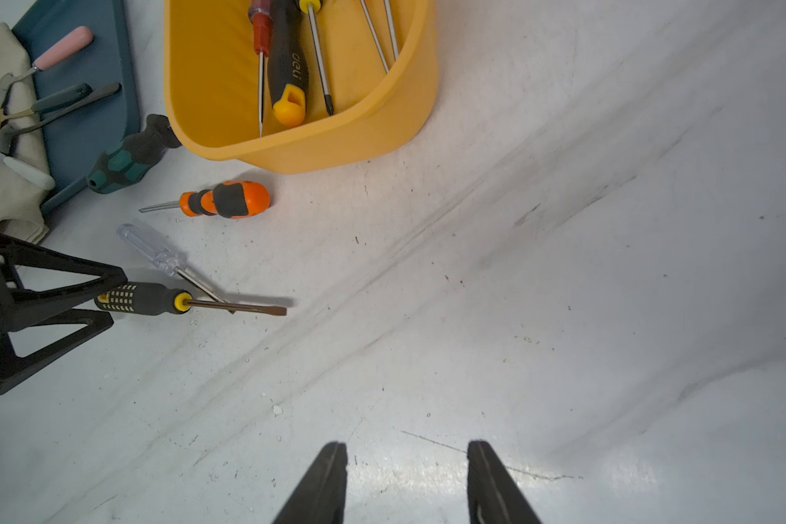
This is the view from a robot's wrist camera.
### Do your fingertips sit left of the orange screwdriver at (x=238, y=199)? (Y/N)
N

### Which vertical direction in the image should the gripper move in to avoid contact with the yellow box at (x=385, y=106)?
down

### Could you check whether the gripper is right or left of the black-and-yellow screwdriver at (x=146, y=298) in this image?
right

### Toward the yellow box at (x=385, y=106): must the black-and-yellow screwdriver at (x=146, y=298) shift left or right in the frame?
right

### If the yellow box at (x=385, y=106) is your reference, is the black-and-yellow screwdriver at (x=146, y=298) up or down in this image?
down

### Relative to the yellow box at (x=385, y=106), is the orange screwdriver at (x=238, y=199) closer to or farther from the camera?
farther

### From the orange screwdriver at (x=238, y=199), is the yellow box at (x=385, y=106) down or up in the frame?
up

### To reach the yellow box at (x=385, y=106), which is stationary, would the black-and-yellow screwdriver at (x=146, y=298) move closer to the camera or farther from the camera?
closer

